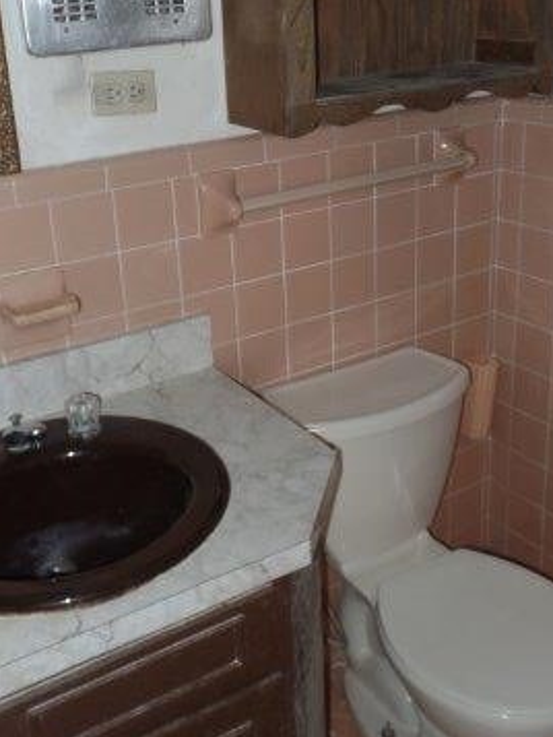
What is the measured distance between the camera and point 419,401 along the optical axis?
1701 millimetres

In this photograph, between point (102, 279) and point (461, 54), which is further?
point (461, 54)

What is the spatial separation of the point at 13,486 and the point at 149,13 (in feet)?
2.56

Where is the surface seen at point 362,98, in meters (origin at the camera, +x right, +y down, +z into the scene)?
(0.14, -0.45, 1.42)

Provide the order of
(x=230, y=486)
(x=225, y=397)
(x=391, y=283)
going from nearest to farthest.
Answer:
(x=230, y=486)
(x=225, y=397)
(x=391, y=283)

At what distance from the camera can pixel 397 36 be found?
5.43ft

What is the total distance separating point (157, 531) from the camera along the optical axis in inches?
53.4

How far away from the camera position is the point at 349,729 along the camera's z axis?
6.56ft

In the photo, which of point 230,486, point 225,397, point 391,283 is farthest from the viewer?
point 391,283

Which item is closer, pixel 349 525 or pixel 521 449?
pixel 349 525

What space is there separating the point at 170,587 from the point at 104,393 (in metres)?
0.53

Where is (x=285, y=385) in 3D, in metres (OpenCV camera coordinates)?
(0.02, 0.03, 1.77)

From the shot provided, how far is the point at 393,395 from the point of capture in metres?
1.74

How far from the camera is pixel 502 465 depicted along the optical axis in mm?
2174

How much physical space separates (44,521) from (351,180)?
83cm

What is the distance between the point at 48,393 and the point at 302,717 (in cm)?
65

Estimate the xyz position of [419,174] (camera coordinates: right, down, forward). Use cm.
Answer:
(29, -39, 175)

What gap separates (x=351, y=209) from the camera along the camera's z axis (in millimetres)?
1714

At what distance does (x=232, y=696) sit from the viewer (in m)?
1.24

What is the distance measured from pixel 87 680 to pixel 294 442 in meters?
0.47

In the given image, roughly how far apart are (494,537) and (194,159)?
1.30 m

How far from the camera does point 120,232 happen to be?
147 cm
